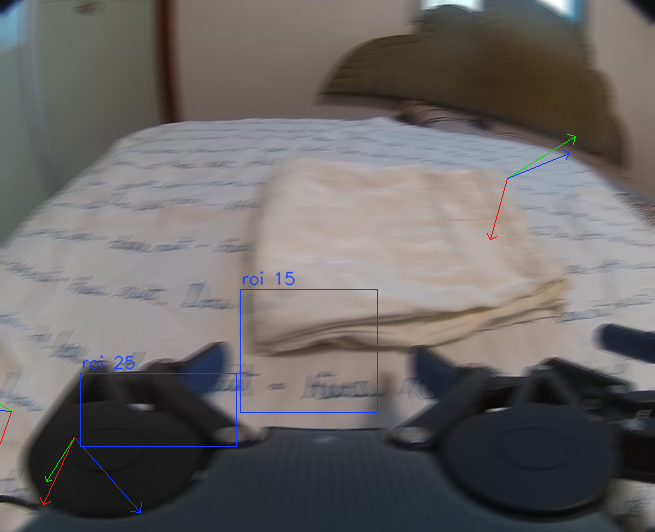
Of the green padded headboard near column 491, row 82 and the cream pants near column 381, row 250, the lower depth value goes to the cream pants.
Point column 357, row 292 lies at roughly 18.3 centimeters from the camera.
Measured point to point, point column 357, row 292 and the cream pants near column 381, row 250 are 6.8 centimeters apart.
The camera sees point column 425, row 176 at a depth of 32.4 centimeters.
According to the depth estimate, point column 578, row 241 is 32.0 centimeters from the camera.
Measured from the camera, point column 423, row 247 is 24.4 centimeters away.
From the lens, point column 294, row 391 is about 17.2 centimeters away.
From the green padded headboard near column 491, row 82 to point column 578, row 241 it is 131.3 centimeters.
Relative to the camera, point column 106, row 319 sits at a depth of 19.4 centimeters.
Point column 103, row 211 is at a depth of 29.9 centimeters.
